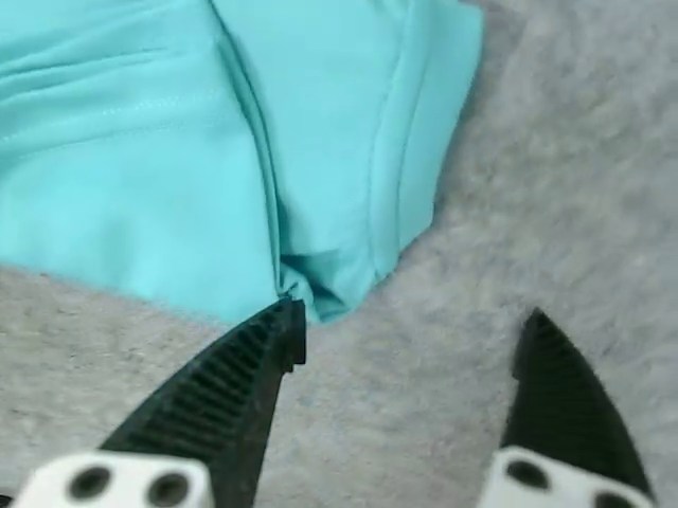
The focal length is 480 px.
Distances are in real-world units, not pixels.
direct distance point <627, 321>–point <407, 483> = 13.1 centimeters
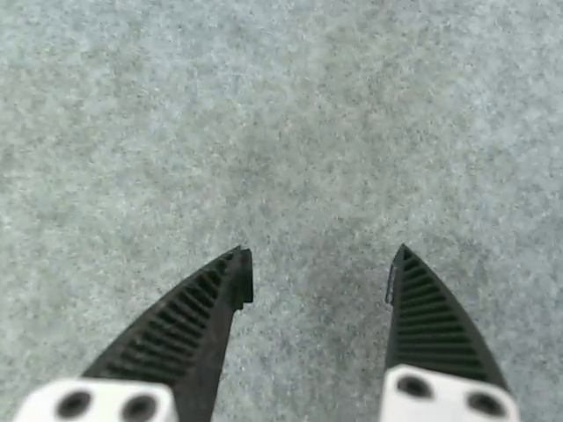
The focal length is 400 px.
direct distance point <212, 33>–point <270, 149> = 5.2 centimeters
